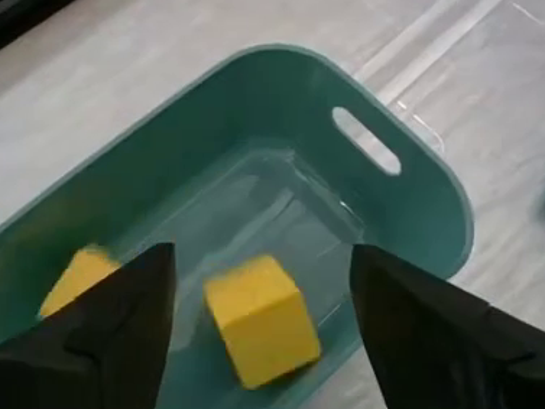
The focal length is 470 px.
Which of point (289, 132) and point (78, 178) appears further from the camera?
point (289, 132)

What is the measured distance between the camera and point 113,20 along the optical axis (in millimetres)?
245

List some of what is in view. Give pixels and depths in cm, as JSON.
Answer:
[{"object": "teal tray", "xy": [419, 197], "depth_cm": 17.4}]

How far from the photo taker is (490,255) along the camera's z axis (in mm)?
222

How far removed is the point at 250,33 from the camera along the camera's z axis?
24.9 cm

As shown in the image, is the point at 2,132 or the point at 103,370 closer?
the point at 103,370

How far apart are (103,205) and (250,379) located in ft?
0.28

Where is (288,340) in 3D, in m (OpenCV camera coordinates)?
(0.005, 0.048, 0.170)

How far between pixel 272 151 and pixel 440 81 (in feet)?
0.32

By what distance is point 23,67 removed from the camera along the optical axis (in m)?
0.23

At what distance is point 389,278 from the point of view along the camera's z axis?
0.287 ft

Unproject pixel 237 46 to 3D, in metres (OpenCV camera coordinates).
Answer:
(-0.019, -0.084, 0.246)

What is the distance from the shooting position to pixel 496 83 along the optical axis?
251mm

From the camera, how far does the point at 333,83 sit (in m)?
0.17

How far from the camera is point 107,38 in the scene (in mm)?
241

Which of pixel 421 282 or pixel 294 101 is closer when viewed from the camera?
pixel 421 282

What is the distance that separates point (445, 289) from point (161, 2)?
9.03 inches

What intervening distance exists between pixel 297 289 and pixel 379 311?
8.1 centimetres
